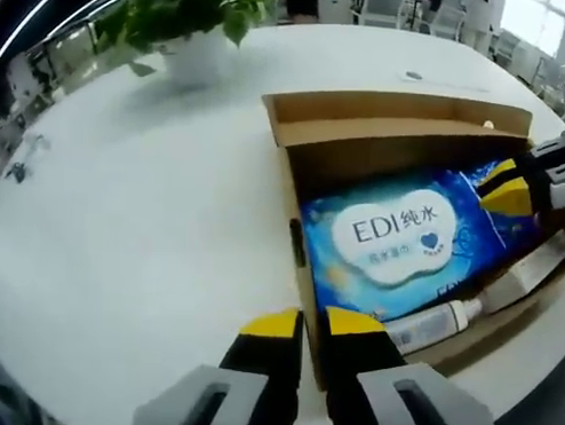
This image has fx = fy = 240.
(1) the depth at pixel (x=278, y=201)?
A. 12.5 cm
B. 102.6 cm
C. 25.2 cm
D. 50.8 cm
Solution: C. 25.2 cm
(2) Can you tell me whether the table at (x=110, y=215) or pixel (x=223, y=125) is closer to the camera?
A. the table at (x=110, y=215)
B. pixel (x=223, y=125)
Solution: A. the table at (x=110, y=215)
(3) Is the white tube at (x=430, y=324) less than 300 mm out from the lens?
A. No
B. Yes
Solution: B. Yes
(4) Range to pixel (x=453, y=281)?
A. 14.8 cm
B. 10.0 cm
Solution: A. 14.8 cm
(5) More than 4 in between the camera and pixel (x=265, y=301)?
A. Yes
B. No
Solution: A. Yes
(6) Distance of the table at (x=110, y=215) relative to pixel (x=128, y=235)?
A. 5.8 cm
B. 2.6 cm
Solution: A. 5.8 cm
